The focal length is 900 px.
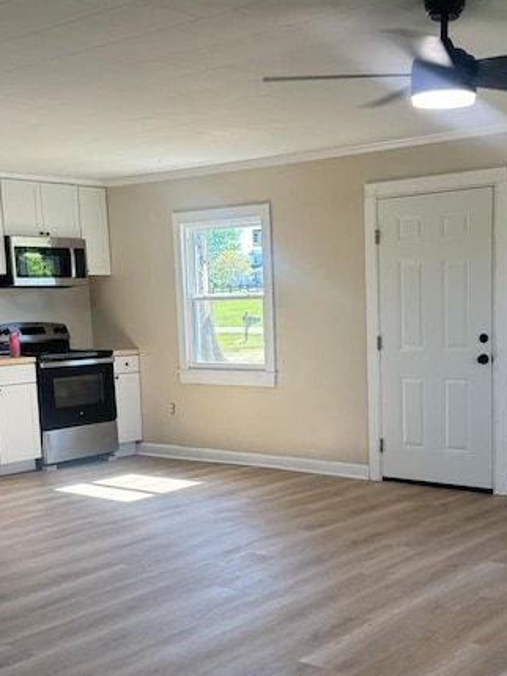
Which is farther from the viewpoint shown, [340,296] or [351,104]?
[340,296]

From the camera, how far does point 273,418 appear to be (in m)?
7.23

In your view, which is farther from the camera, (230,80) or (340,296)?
(340,296)

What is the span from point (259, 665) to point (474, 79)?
7.78 ft

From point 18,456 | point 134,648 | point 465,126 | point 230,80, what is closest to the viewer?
point 134,648

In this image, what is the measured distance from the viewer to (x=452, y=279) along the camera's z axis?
6.02 metres

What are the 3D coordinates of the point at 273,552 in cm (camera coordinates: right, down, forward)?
(11, 116, 476)

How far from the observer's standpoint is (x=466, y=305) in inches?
234

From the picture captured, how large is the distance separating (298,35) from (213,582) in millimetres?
2502

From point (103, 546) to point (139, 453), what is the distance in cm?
324

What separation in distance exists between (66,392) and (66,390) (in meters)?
0.01

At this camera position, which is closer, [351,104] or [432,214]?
[351,104]

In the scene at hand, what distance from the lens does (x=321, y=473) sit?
6881mm

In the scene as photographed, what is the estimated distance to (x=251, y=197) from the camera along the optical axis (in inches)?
283

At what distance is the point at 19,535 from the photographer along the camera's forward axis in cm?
543

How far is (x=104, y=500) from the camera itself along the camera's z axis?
20.7 feet

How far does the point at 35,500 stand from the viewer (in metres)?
6.39

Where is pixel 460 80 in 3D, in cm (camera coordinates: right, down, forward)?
(78, -96, 342)

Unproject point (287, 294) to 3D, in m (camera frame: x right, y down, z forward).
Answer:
(0.27, -0.33, 7.05)

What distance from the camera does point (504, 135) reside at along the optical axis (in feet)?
18.9

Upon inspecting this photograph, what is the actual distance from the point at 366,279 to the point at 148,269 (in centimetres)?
233

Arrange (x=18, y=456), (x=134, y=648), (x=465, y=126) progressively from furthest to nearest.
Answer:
(x=18, y=456)
(x=465, y=126)
(x=134, y=648)

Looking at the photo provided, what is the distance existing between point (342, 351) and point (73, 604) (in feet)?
10.5
